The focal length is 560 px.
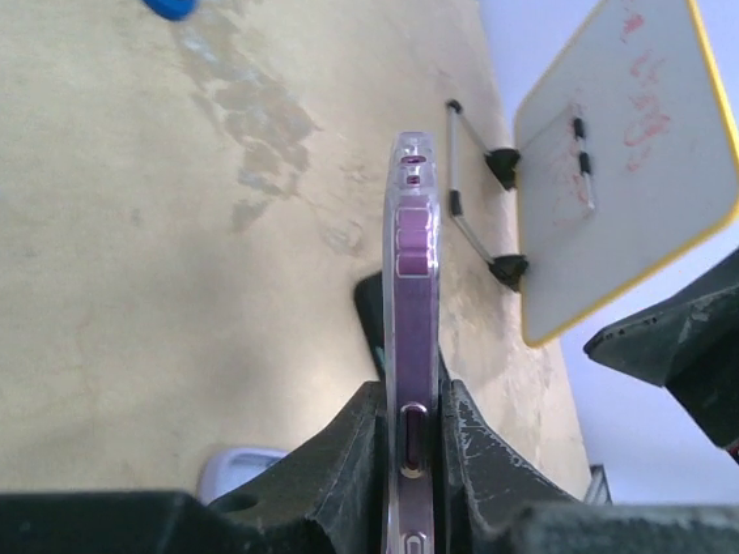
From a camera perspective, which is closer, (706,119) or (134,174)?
(134,174)

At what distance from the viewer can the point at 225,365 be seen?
0.266m

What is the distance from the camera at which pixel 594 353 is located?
20.4 centimetres

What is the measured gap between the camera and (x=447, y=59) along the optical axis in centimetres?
63.5

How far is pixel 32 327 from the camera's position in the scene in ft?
0.665

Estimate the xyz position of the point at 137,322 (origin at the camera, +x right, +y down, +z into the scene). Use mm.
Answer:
(-90, 18, 235)

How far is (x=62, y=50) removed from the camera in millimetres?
239

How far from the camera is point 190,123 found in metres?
0.285

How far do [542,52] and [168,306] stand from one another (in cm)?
72.5

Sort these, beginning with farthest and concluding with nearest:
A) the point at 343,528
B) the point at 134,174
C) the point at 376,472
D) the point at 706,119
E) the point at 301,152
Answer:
the point at 706,119 > the point at 301,152 > the point at 134,174 > the point at 376,472 > the point at 343,528

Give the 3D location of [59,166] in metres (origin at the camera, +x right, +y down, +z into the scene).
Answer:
(-0.113, -0.040, 0.225)

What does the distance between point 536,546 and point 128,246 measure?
0.777ft

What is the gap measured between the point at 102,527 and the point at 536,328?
0.549 metres

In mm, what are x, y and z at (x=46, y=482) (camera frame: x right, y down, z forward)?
(-103, 67, 194)

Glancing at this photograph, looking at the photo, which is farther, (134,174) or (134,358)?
(134,174)

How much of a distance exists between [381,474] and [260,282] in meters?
0.203

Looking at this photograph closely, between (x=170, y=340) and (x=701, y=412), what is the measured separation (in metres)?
0.234

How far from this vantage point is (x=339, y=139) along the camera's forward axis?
1.306 feet

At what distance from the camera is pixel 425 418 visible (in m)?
0.113

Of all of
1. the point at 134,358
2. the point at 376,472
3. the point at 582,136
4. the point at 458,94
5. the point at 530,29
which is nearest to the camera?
the point at 376,472

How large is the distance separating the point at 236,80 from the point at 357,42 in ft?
0.549

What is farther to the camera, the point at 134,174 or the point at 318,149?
the point at 318,149

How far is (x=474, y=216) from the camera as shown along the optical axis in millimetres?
590
